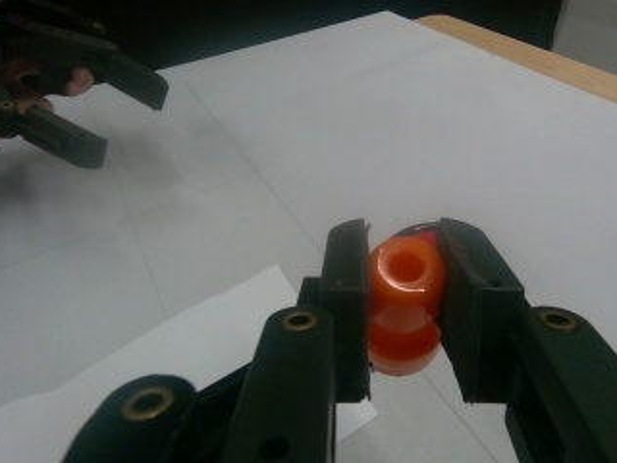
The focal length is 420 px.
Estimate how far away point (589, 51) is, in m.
1.569
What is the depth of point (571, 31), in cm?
158.2
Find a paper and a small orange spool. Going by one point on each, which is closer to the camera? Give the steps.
Paper: pixel (199, 344), depth ~ 21.0 cm
Small orange spool: pixel (407, 272), depth ~ 9.6 cm
Compare the depths: 9.6 < 21.0
Closer to the camera: small orange spool
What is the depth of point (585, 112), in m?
0.357
